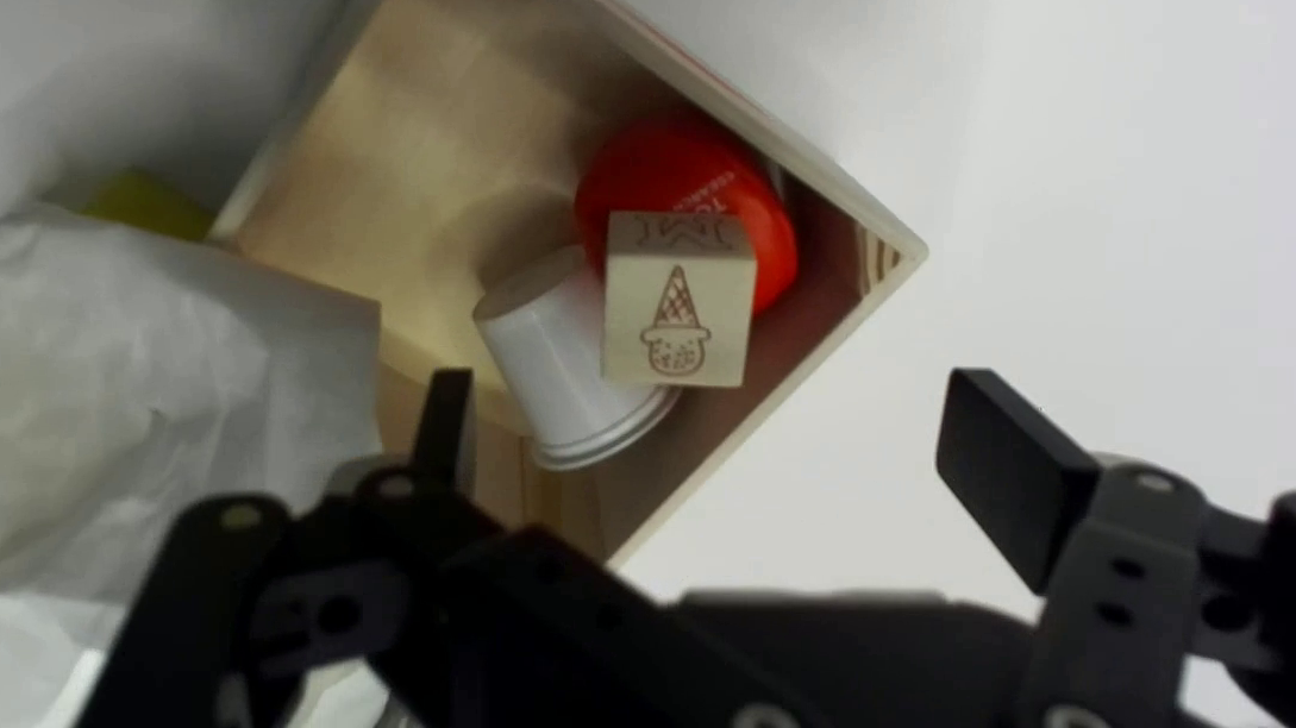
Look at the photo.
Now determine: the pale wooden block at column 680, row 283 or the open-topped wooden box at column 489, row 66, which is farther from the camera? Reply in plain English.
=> the open-topped wooden box
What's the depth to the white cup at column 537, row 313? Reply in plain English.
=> Somewhere near 0.209 m.
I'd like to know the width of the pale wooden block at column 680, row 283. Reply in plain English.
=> 0.029 m, roughly.
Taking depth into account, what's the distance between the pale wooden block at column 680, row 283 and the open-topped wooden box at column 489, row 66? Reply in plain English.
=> I get 0.078 m.
